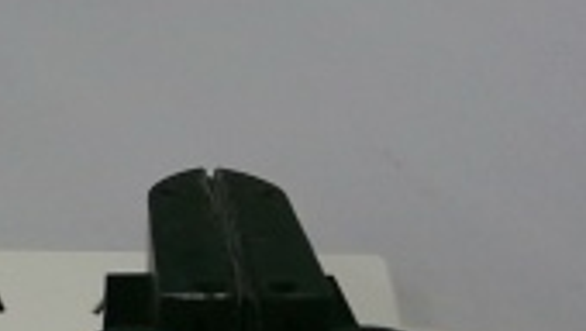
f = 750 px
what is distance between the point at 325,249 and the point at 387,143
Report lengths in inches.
Looks like 2.4 inches.
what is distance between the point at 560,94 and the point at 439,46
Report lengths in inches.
Looks like 2.1 inches.
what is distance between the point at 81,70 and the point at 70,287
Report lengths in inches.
Looks like 5.4 inches.
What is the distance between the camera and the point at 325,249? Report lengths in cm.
26.1 centimeters from the camera.
